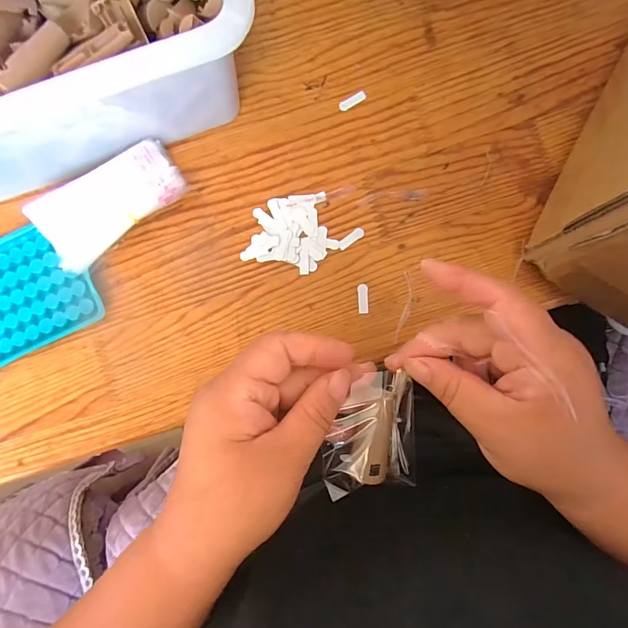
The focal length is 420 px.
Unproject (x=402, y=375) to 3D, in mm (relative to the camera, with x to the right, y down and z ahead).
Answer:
(50, 35, 234)

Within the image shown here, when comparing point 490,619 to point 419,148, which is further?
point 419,148

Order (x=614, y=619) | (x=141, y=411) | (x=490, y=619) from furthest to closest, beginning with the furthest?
(x=141, y=411) > (x=490, y=619) > (x=614, y=619)

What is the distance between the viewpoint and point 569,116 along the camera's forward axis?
32.2 centimetres

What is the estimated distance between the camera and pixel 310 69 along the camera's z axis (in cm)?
33.7

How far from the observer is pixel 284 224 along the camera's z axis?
0.33 meters

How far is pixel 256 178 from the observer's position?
1.081ft

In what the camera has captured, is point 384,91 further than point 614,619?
Yes

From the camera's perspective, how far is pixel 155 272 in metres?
0.33

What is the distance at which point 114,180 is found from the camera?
31.7 cm

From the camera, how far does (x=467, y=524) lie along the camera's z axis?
0.873 feet

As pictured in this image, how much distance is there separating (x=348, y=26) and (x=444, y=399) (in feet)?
0.99

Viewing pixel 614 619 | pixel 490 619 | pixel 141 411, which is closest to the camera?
pixel 614 619

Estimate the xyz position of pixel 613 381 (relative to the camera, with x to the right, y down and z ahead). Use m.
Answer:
(0.327, 0.073, 0.456)

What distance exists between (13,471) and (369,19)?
1.482 feet

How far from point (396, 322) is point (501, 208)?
119 millimetres

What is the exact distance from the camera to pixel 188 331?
32.6cm

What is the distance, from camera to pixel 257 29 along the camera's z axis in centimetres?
33.7

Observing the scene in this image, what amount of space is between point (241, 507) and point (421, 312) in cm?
19.2

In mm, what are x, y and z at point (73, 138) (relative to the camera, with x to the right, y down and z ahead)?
(-173, -126, 301)

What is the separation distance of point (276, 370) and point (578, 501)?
15.7 centimetres

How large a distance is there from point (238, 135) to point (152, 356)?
0.612ft

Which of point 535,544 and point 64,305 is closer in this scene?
point 535,544
